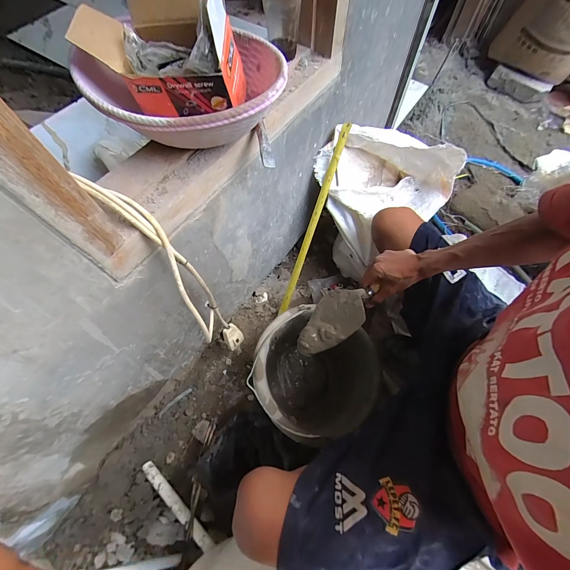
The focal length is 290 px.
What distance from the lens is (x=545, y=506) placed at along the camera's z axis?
19.0cm

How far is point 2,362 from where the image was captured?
283mm

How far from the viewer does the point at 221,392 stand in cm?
68.0

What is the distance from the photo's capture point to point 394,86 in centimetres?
82.3

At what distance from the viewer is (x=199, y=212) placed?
40.8 centimetres

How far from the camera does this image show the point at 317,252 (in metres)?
0.911

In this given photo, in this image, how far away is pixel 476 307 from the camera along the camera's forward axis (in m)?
0.528

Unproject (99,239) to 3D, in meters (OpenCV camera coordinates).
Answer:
(-0.195, -0.048, 0.301)

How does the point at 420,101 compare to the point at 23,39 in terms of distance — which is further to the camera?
the point at 23,39

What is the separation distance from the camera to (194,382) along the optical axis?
68.3 cm

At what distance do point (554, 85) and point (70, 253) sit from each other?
185.5 centimetres

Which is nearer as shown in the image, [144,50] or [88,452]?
[144,50]

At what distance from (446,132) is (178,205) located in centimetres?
128.4

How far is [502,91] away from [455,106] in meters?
0.270

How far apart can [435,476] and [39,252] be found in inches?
20.65

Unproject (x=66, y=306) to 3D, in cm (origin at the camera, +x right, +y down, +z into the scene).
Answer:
(-23.5, 2.3, 31.0)

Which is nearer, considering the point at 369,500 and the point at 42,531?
the point at 369,500

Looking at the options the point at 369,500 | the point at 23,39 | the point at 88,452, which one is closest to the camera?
the point at 369,500

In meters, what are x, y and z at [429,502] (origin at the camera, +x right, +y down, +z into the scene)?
(0.182, 0.274, 0.363)

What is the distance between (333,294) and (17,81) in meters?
1.765

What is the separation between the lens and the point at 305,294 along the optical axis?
0.829 meters

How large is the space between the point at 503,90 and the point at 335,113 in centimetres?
124.3

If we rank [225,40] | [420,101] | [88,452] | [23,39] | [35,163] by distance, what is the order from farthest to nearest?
[23,39] > [420,101] > [88,452] > [225,40] > [35,163]
